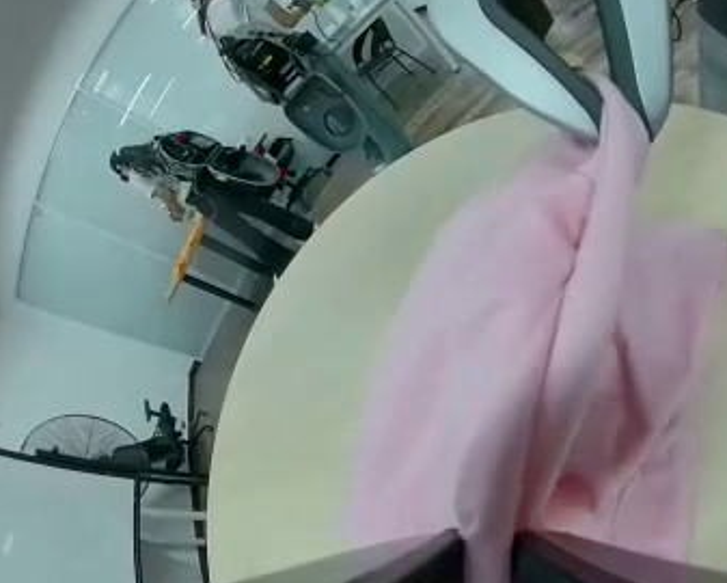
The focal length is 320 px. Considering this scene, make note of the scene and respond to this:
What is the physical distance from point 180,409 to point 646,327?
14.219 ft

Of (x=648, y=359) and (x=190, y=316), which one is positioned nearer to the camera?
(x=648, y=359)

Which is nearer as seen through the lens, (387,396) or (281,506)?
(387,396)

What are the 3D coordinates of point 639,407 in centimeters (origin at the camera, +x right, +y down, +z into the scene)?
(13.8, 5.5, 11.8)

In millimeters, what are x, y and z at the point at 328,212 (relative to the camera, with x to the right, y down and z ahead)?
(-279, -617, 2709)

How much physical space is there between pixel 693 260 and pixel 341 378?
328 mm

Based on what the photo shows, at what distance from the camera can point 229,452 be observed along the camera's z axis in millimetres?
553

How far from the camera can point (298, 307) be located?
518 mm

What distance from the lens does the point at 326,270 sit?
1.609 feet

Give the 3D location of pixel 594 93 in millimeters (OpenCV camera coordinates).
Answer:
(76, -79, 95)

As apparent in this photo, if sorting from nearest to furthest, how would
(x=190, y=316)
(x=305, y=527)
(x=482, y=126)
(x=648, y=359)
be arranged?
(x=648, y=359), (x=305, y=527), (x=482, y=126), (x=190, y=316)

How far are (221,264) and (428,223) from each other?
11.945 ft

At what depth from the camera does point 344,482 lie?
282 mm

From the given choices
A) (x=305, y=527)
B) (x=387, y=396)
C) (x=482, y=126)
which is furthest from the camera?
(x=482, y=126)

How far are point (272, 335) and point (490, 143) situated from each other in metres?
0.43

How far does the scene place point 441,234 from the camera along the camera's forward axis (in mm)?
312

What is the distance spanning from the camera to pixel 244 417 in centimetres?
54.1

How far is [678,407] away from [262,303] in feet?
10.21

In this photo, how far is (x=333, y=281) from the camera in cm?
46.0

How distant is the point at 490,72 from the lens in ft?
0.39

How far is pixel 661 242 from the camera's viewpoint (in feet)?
0.48

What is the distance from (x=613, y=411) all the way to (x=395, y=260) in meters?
0.27

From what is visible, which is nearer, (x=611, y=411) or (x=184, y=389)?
(x=611, y=411)
